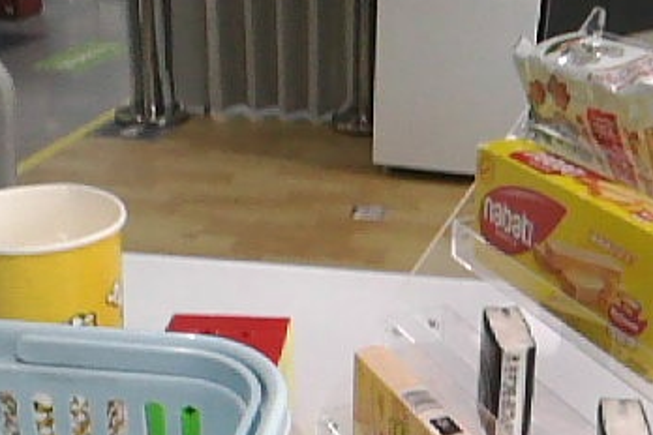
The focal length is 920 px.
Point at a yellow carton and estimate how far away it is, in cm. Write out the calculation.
Pixel: (588, 239)
Opposite edges: (563, 315), (624, 186)
Span in pixels = sqrt((624 - 563)^2 + (315 - 186)^2) = 143 px
Actual span: about 8.9 cm
Depth = focal length * actual span / span in pixels = 920 * 8.9 / 143 = 57.3 cm
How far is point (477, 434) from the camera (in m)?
0.580
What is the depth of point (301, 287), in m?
0.939
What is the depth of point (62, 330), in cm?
47.1
